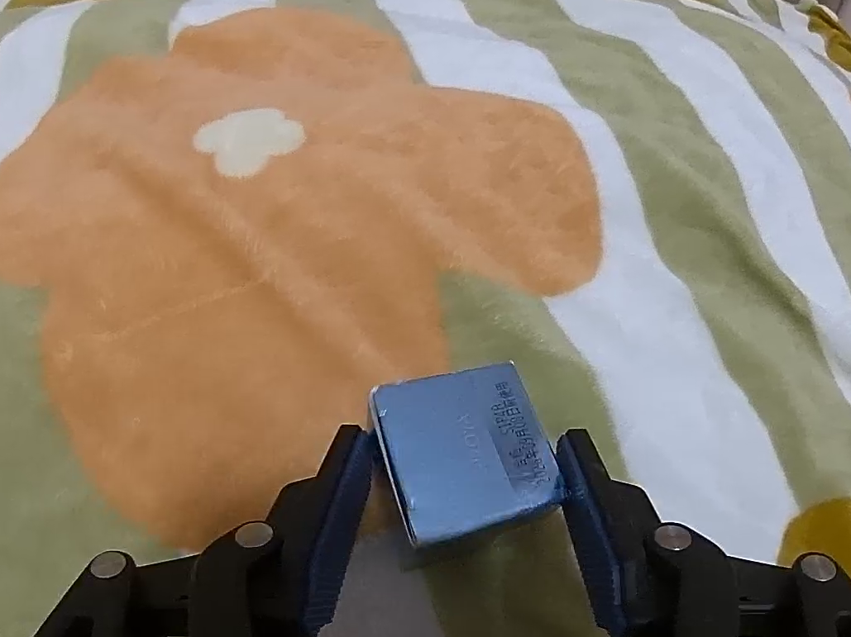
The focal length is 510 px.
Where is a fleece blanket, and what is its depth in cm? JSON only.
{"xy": [149, 185], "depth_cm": 15.6}
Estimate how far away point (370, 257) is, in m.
0.162
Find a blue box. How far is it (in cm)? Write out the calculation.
Pixel: (466, 449)
Edges: (388, 472), (539, 425)
Span in the image = √((539 - 388)² + (472 - 425)²) = 158 px
Physical span ≈ 3.5 cm
Depth = focal length · physical span / span in the image = 510 · 3.5 / 158 = 11.3 cm
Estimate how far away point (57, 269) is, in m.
0.133
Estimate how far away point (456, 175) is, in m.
0.189
